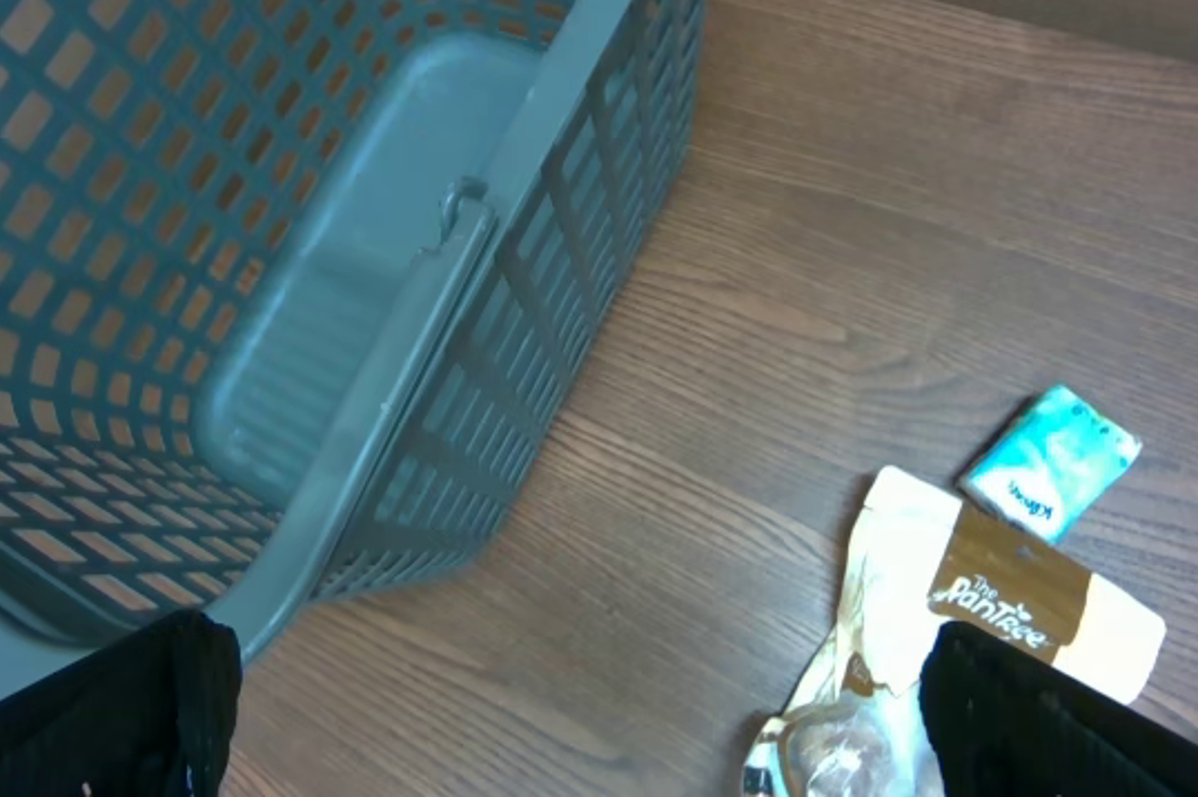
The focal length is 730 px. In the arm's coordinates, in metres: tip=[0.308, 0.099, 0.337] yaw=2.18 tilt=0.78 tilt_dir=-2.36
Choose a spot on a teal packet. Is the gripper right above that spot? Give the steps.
Teal packet: pixel (1063, 453)
Where the gripper would land: (668, 634)
Offset right in the image: about 0.210 m
Offset up in the image: about 0.093 m
Image right, in the arm's axes = (cos(yaw), sin(yaw)) = (cos(2.18), sin(2.18)) = (-0.572, 0.820)
Image up, in the arm's axes = (-sin(yaw), cos(yaw)) = (-0.820, -0.572)
Move = offset right * image right + offset up * image up = 0.210 * (-0.572, 0.820) + 0.093 * (-0.820, -0.572) = (-0.196, 0.119) m
Target = tip + move = (0.308, 0.099) + (-0.196, 0.119) = (0.112, 0.218) m
Length of the move = sqrt((-0.196)^2 + 0.119^2) = 0.229 m
Lined up (within 0.02 m)? 0.229 >= 0.02, so no
